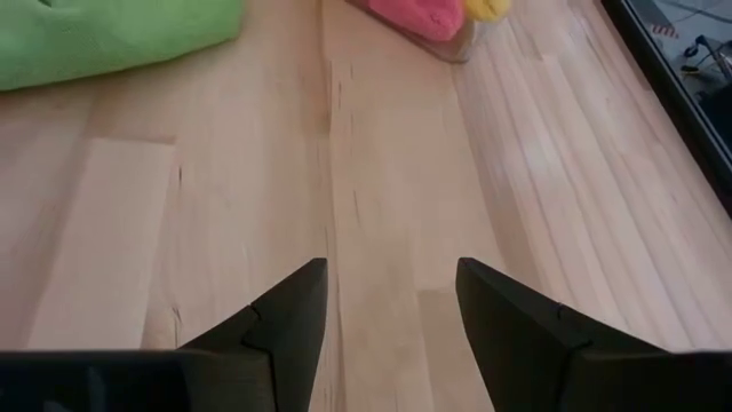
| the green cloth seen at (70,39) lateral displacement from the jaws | Left 16.0 centimeters. |
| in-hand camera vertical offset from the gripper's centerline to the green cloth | Up 7.0 centimeters. |
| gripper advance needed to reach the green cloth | 11.0 centimeters. |
